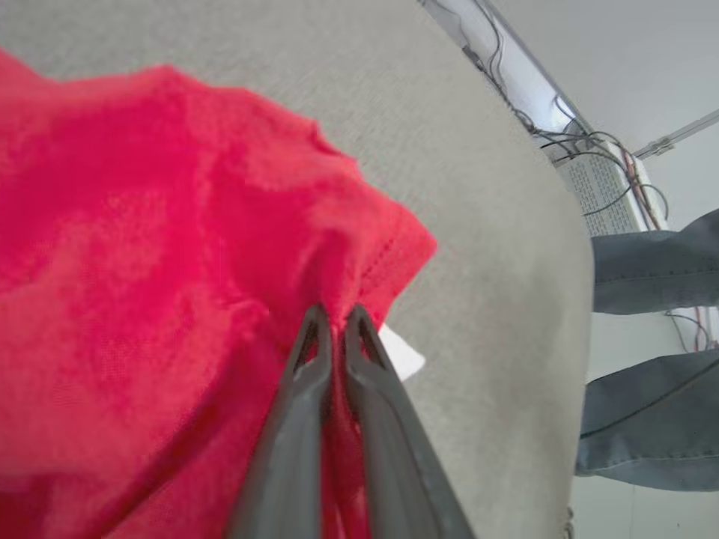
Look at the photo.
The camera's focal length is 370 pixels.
Is it pixel (407, 37) or pixel (377, 137) that's farther from the camera? Format: JSON
Answer:
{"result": "pixel (407, 37)"}
How far back from the lens is pixel (450, 315) in centimetres? A rough figure will do. Format: JSON
Answer:
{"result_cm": 22}
Give me the depth of pixel (519, 341). Measure in centimetres. A rough figure will do. Format: JSON
Answer:
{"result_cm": 26}
